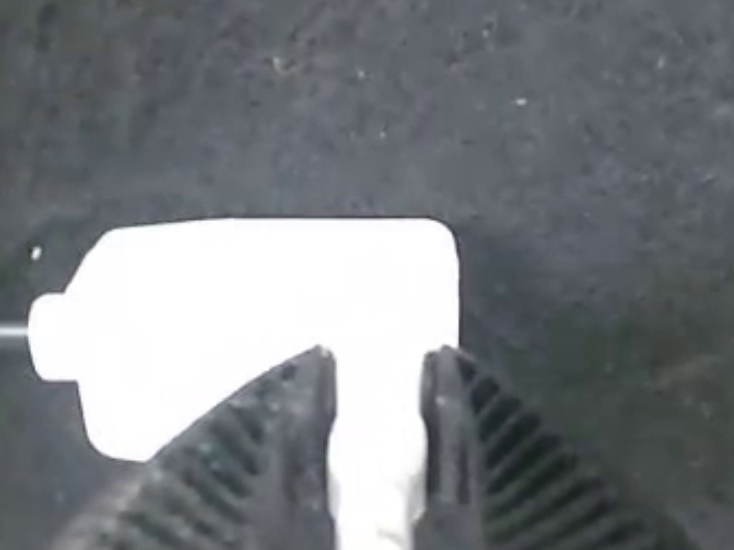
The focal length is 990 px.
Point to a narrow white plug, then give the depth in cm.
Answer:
(376, 507), 11.5 cm

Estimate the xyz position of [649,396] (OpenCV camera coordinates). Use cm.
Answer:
(3.6, 1.5, 12.4)

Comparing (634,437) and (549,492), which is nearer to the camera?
(549,492)

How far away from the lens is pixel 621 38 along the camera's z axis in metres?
0.104

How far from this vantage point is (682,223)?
0.370 ft

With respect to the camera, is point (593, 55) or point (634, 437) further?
point (634, 437)

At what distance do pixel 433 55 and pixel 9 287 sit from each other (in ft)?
0.193

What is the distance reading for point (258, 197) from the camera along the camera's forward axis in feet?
0.379

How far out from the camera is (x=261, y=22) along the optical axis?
0.348 ft

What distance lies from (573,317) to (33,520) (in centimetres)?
7.9

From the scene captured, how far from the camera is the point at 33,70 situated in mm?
111

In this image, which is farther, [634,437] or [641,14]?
[634,437]

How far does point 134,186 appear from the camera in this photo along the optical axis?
0.381 feet

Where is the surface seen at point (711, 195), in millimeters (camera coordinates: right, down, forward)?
(39, -9, 111)

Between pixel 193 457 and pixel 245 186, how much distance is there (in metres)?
0.031

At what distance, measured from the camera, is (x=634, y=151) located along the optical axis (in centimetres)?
10.9

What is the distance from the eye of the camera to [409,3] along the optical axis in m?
0.104

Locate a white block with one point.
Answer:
[267,315]
